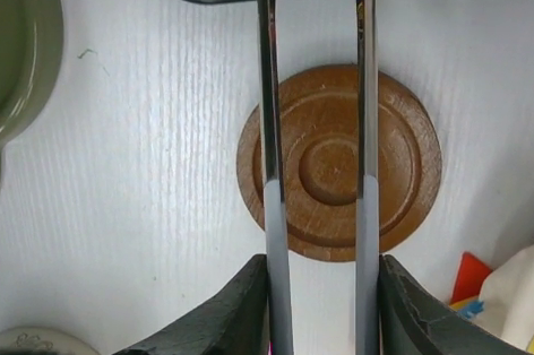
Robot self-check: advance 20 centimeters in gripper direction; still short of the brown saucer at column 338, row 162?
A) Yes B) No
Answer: B) No
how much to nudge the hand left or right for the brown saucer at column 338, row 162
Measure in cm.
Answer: 0.7 centimeters to the right.
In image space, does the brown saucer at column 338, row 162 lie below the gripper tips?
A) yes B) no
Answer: B) no
